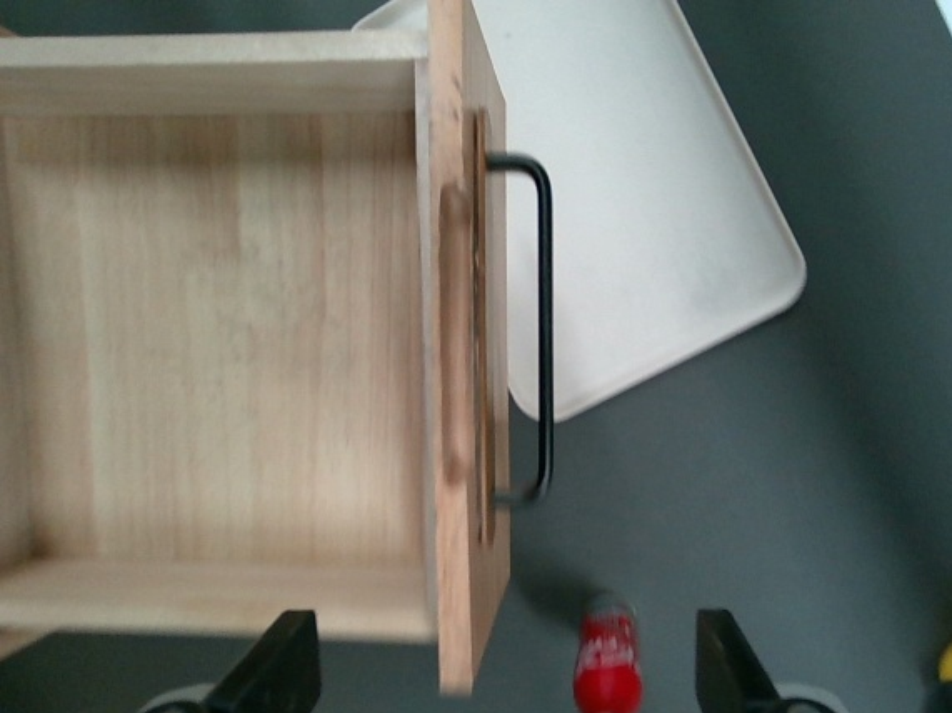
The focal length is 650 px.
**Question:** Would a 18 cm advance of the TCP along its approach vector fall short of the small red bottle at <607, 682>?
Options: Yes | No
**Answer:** Yes

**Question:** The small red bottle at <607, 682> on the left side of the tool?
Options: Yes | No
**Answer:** No

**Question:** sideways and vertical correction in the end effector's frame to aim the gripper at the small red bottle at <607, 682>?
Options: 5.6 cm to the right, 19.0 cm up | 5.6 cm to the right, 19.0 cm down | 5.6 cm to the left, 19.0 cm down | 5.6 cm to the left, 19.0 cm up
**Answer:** 5.6 cm to the right, 19.0 cm down

